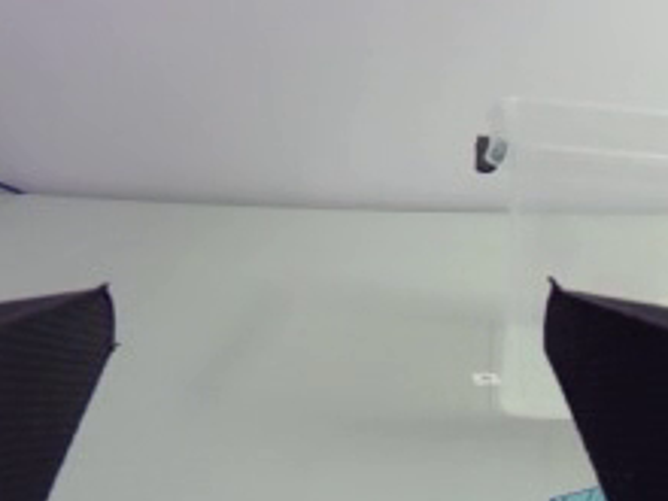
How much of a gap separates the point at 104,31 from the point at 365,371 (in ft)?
1.664

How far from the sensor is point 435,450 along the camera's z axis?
0.391m

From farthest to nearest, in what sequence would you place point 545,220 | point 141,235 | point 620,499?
point 141,235 → point 545,220 → point 620,499

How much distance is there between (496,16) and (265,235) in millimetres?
363

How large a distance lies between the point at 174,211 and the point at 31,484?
0.701 meters

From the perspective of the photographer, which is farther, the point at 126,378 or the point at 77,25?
the point at 77,25

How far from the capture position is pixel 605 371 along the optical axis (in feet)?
0.288

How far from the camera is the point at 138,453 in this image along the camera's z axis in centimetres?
36.9

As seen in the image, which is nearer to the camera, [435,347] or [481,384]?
[481,384]

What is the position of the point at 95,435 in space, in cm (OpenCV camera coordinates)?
(-13.7, 11.3, 37.9)

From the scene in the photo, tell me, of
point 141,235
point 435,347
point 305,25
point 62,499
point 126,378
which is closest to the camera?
point 62,499

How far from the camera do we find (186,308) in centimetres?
54.4

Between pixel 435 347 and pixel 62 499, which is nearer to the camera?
pixel 62 499

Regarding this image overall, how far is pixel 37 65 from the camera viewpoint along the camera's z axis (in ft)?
2.428

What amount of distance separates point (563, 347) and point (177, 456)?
0.314 meters

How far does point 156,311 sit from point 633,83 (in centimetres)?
62.4

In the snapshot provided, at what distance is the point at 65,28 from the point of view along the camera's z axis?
0.726 meters

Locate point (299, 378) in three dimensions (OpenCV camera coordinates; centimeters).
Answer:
(-2.3, 8.7, 46.2)

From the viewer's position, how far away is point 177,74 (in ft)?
2.474

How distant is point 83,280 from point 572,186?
0.418 meters

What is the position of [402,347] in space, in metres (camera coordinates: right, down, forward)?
(0.050, 0.073, 0.506)

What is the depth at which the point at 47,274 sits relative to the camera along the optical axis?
1.896 ft

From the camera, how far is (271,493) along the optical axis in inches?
13.80
